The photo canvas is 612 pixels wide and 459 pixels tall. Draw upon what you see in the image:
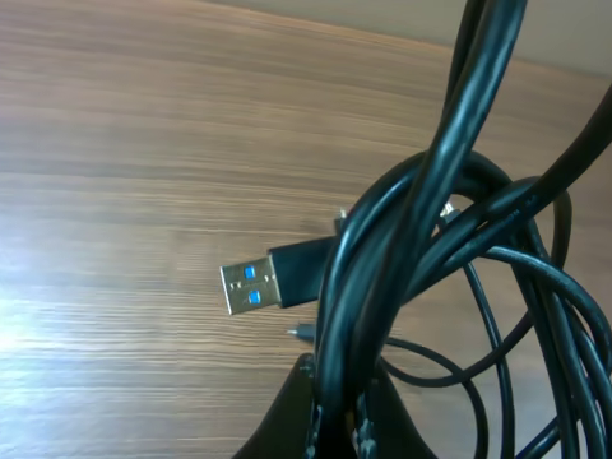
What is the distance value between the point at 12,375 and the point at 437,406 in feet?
0.945

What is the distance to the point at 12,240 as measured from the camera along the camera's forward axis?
0.317 m

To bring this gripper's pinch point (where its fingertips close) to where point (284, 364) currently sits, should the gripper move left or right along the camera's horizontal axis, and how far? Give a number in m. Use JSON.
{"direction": "left", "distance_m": 0.022}

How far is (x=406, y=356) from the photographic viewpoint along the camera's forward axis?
1.027 ft

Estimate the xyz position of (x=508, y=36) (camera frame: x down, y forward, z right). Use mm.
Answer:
(-30, 61, 31)

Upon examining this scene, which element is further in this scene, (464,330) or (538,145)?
(538,145)

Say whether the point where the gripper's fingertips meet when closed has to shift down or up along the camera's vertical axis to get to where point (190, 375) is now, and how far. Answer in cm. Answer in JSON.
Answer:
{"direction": "down", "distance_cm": 6.6}

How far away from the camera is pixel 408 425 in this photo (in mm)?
62

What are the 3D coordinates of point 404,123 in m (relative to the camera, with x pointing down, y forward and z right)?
(-0.111, 0.423, 0.103)

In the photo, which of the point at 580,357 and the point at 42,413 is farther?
the point at 42,413

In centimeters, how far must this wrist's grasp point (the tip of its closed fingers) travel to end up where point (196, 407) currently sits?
21.9

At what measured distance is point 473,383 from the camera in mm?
309

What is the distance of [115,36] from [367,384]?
453 millimetres

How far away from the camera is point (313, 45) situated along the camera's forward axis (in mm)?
455

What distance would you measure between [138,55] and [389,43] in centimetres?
27.1

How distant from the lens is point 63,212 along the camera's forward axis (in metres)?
0.331

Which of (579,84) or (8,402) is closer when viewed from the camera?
(8,402)

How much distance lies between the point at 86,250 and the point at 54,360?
0.259ft

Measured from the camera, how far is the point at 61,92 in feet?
1.252

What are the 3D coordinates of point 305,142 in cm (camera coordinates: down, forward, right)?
(-8.3, 39.3, 0.0)

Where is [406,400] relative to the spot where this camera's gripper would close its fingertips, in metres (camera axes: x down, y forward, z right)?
(0.093, 0.204, 0.067)

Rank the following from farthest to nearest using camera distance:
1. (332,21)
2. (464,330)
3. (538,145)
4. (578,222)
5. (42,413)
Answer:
(332,21) > (538,145) > (578,222) > (464,330) > (42,413)

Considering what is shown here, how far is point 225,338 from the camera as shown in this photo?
303 mm

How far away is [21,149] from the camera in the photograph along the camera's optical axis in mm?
351

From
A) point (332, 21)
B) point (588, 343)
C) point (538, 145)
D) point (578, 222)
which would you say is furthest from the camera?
point (332, 21)

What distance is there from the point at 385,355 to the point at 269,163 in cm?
19.2

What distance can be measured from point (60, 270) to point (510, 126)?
0.450m
